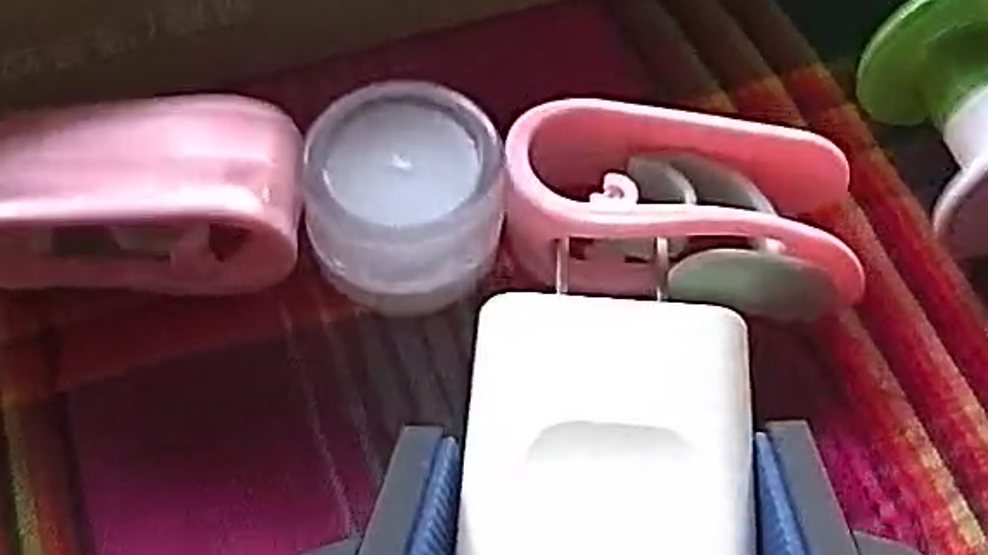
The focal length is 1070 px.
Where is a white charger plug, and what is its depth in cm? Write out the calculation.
Pixel: (599, 391)
Edge pixels: (461, 472), (755, 489)
Size in pixels = √((755 - 461)² + (489 - 472)²) = 294 px
Real size ≈ 3.2 cm
Distance = focal length × real size / size in pixels = 1070 × 3.2 / 294 = 11.6 cm
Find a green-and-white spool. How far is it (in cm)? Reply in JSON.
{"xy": [980, 94], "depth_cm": 14.9}
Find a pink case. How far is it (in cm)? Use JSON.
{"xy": [132, 189], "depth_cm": 12.2}
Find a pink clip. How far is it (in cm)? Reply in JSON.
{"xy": [686, 197], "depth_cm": 13.9}
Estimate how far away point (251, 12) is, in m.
0.151
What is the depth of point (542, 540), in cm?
10.6
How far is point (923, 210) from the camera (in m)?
0.163
